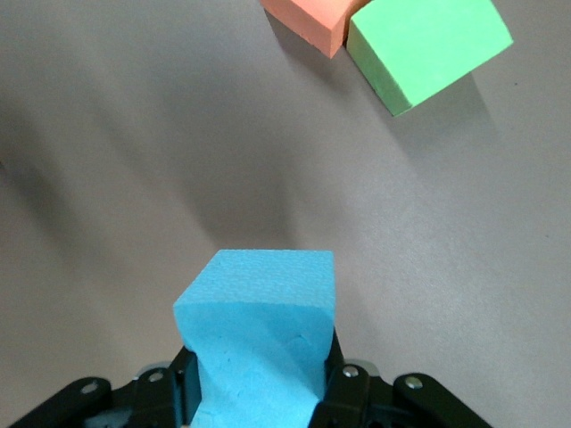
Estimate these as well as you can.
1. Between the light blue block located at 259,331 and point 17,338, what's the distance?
32.3 centimetres.
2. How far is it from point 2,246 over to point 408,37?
36.4 centimetres.
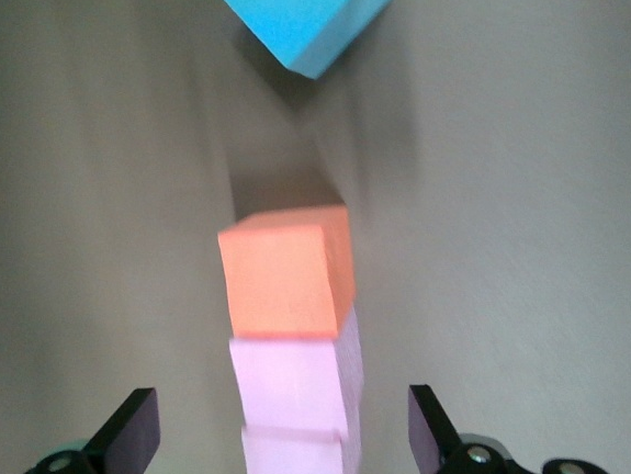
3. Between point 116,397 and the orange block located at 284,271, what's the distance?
22.9 centimetres.
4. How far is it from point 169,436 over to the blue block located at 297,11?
32.4 centimetres.
